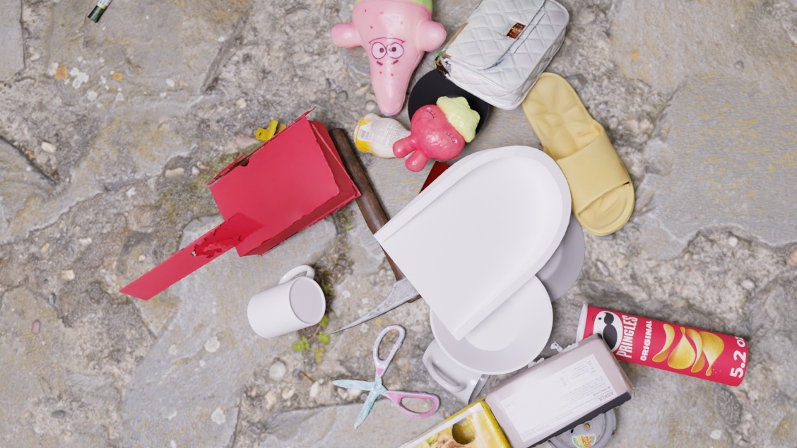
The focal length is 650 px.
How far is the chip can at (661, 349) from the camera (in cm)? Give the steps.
Edge pixels: (578, 324), (747, 363)
True size parallel to the image plane ≈ 24.3 cm
Size in the image = √((747 - 578)² + (363 - 324)²) = 173 px
Distance from the camera = focal length · true size / size in the image = 650 · 24.3 / 173 = 91.3 cm
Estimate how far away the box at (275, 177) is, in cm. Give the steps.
Edge pixels: (223, 219), (338, 152)
True size parallel to the image plane ≈ 22.4 cm
Size in the image = √((338 - 223)² + (219 - 152)²) = 133 px
Distance from the camera = focal length · true size / size in the image = 650 · 22.4 / 133 = 109.5 cm
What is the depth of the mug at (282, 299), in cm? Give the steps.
Edge pixels: (247, 319), (322, 289)
True size parallel to the image plane ≈ 12.2 cm
Size in the image = √((322 - 247)² + (319 - 289)²) = 81 px
Distance from the camera = focal length · true size / size in the image = 650 · 12.2 / 81 = 97.9 cm
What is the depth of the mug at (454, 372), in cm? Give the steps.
Edge pixels: (423, 354), (479, 392)
True size parallel to the image plane ≈ 9.7 cm
Size in the image = √((479 - 423)² + (392 - 354)²) = 68 px
Distance from the camera = focal length · true size / size in the image = 650 · 9.7 / 68 = 92.7 cm
